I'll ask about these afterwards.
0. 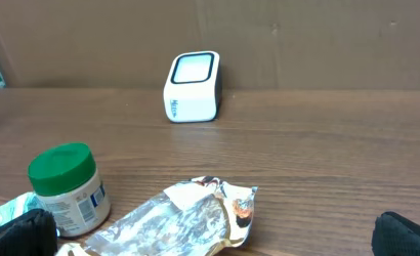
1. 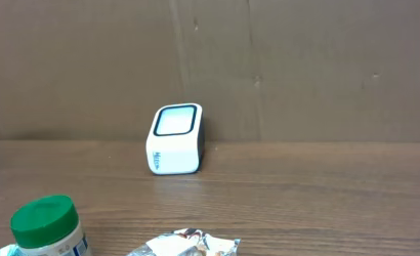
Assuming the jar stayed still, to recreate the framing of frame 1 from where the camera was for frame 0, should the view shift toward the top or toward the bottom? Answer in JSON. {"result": "toward the top"}
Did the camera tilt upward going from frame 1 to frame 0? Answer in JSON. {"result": "no"}
